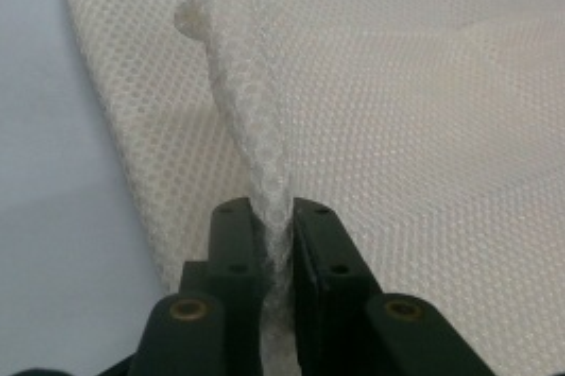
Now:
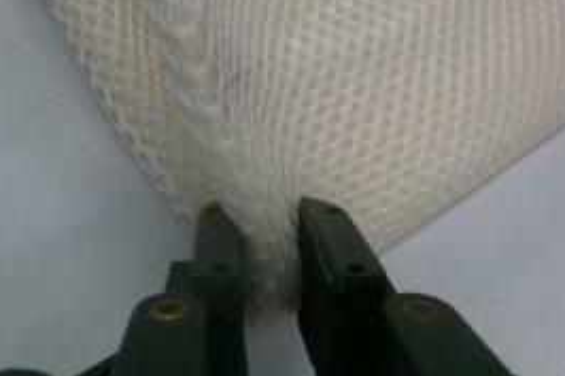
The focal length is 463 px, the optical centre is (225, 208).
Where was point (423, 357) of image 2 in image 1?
on the gripper
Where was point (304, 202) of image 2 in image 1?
moved
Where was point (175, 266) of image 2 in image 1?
on the gripper
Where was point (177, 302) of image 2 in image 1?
on the gripper
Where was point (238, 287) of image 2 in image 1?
on the gripper
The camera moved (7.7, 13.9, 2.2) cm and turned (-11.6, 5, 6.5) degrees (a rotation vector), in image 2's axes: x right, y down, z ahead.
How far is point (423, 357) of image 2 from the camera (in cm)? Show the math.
Same point in image 1: it moves with the camera, so can't triangulate
Estimated depth ≈ 5.9 cm
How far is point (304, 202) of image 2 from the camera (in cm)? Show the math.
Same point in image 1: it moved, so can't triangulate
Estimated depth ≈ 10.2 cm
